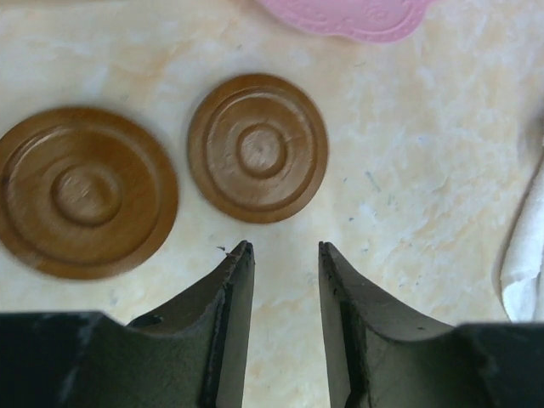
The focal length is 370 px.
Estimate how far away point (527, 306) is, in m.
0.43
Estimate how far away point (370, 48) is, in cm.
30.8
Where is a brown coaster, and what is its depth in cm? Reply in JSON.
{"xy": [80, 178], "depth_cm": 22.5}
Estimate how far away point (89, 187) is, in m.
0.23
